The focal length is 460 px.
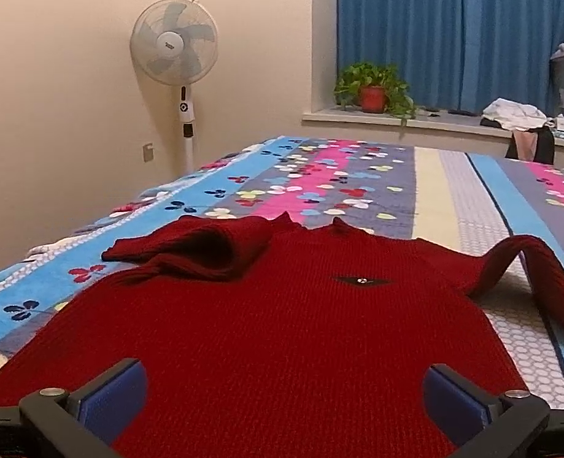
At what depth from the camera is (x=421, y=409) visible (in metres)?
0.372

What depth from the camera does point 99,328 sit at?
1.605 ft

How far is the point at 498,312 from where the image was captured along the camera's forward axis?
0.549 meters

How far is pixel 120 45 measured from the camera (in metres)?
2.012

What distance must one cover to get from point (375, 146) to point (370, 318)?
1.279 m

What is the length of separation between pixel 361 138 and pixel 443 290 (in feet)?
5.957

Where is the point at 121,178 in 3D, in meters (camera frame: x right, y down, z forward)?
(-0.793, -0.256, 2.187)

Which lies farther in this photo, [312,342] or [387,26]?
[387,26]

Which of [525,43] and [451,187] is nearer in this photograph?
[451,187]

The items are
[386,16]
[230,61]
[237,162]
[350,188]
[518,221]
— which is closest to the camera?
[518,221]

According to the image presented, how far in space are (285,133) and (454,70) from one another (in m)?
1.159

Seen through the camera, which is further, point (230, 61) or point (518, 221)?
point (230, 61)

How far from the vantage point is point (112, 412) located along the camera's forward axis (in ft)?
0.344

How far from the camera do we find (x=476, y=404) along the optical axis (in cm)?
9.4

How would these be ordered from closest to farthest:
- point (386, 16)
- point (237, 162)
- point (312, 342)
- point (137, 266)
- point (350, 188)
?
point (312, 342), point (137, 266), point (350, 188), point (237, 162), point (386, 16)

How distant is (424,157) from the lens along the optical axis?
5.096 feet

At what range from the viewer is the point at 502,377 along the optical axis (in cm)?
40.0

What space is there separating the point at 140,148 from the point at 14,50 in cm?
96.1

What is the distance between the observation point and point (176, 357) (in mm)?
457

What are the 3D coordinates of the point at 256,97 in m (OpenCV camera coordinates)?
(-0.137, -0.700, 2.375)

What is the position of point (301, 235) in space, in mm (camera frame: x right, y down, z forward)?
(33, 10, 782)

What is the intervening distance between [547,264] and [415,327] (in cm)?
18.3

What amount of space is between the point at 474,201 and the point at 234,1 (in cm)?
180.5
